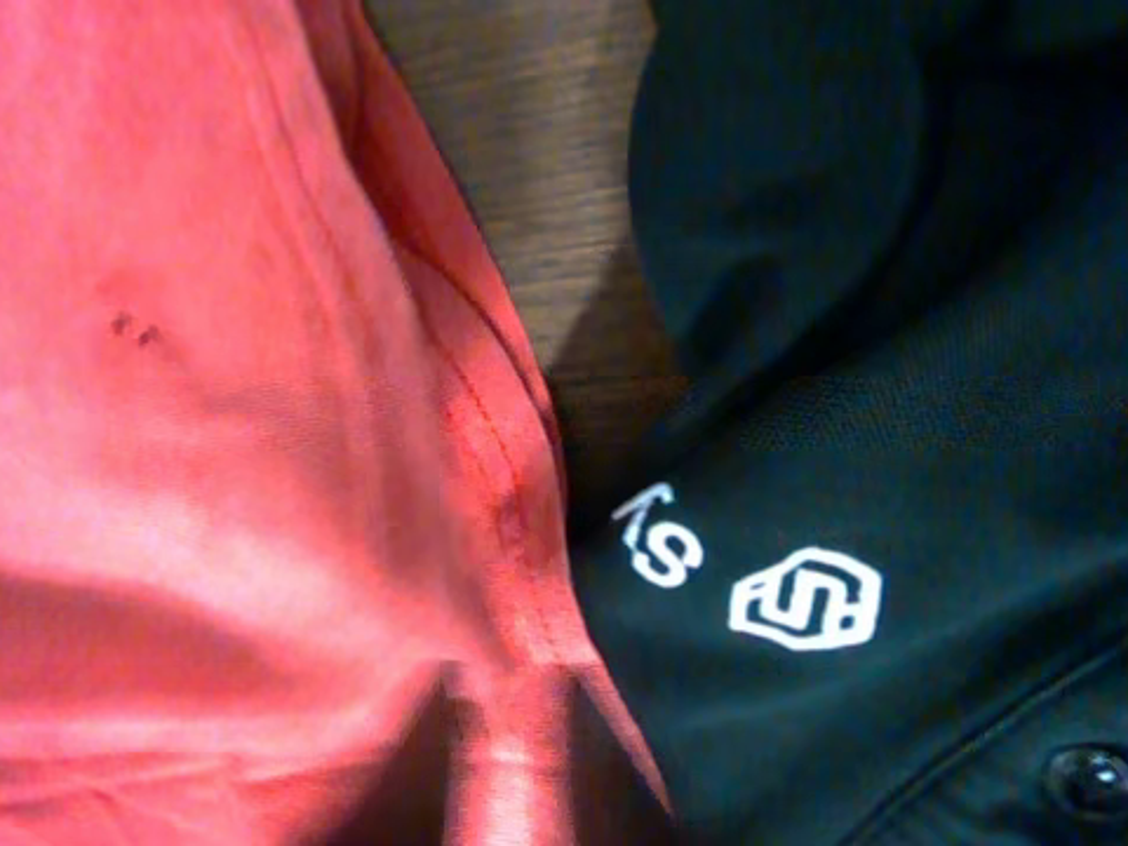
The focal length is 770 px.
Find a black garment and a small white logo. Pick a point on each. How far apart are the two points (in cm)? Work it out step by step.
Black garment: pixel (950, 179), depth ~ 10.1 cm
Small white logo: pixel (804, 602), depth ~ 12.0 cm
Gap across the image ~ 6.2 cm
Depth gap = 12.0 - 10.1 = 1.9 cm
Straight-line distance = sqrt(gap across the image**2 + depth gap**2) = sqrt(6.2**2 + 1.9**2) = 6.5 cm
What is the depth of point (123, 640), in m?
0.178
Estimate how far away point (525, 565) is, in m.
0.145
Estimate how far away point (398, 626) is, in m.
0.150
